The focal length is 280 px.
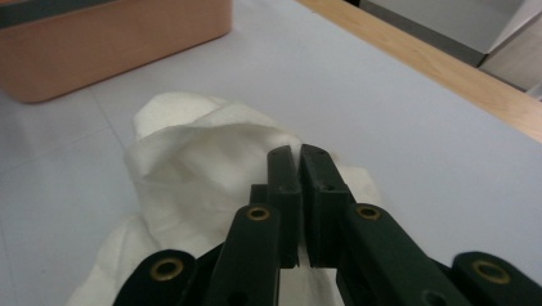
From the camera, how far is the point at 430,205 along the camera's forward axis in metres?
0.210

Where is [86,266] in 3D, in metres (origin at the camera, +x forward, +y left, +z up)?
(0.177, 0.118, -0.073)

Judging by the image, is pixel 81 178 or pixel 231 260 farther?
pixel 81 178

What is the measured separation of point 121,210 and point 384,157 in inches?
8.28

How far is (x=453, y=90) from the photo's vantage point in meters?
0.324

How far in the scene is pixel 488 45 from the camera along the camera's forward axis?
4.311ft

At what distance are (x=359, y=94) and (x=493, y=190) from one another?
0.140m

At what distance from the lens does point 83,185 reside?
0.694ft

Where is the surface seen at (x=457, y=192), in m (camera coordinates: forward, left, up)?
(0.217, -0.146, -0.031)

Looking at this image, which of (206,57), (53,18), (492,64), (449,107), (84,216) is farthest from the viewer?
(492,64)

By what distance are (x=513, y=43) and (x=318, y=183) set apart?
6.590ft

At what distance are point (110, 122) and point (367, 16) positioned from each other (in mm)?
386

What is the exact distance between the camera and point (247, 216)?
0.070 meters

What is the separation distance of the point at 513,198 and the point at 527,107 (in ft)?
0.529

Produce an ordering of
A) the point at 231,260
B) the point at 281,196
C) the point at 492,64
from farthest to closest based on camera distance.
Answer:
the point at 492,64, the point at 281,196, the point at 231,260

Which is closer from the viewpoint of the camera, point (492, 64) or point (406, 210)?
point (406, 210)

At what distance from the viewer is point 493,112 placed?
11.95 inches

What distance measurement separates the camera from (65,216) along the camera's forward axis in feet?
0.643

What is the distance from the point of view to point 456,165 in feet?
0.763

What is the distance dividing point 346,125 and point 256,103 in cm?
8.8

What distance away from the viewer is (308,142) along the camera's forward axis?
0.801 feet

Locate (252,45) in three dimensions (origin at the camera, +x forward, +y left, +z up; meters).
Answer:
(0.333, 0.021, 0.128)
